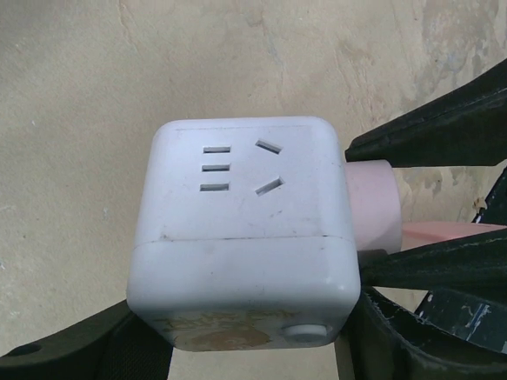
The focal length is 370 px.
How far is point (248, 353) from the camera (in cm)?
25.6
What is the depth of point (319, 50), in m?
0.270
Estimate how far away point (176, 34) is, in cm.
22.6
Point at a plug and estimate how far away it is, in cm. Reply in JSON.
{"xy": [243, 283], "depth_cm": 8.3}
